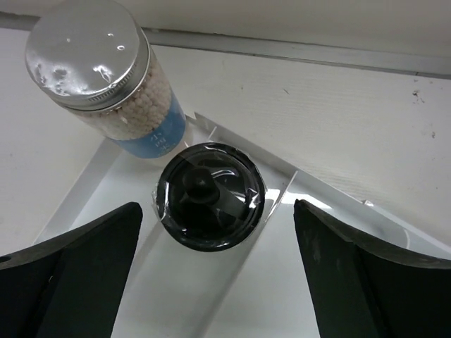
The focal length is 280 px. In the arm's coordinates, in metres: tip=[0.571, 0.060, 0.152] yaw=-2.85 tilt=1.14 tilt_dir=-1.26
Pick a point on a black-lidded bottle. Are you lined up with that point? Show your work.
Black-lidded bottle: at (210, 196)
Where the gripper would land if it went straight down: (217, 206)
Gap right in the image ≈ -0.004 m
Gap up in the image ≈ 0.005 m
Image right, in the arm's axes = (cos(yaw), sin(yaw)) = (cos(-2.85), sin(-2.85)) = (-0.958, -0.287)
Image up, in the arm's axes = (-sin(yaw), cos(yaw)) = (0.287, -0.958)
Move = gap right × image right + gap up × image up = -0.004 × (-0.958, -0.287) + 0.005 × (0.287, -0.958) = (0.005, -0.004) m
Target = tip + move = (0.571, 0.060) + (0.005, -0.004) = (0.576, 0.056) m
Length of the move = √(0.005² + (-0.004)²) = 0.006 m
Lined up (within 0.02 m)? 0.006 < 0.02, so yes
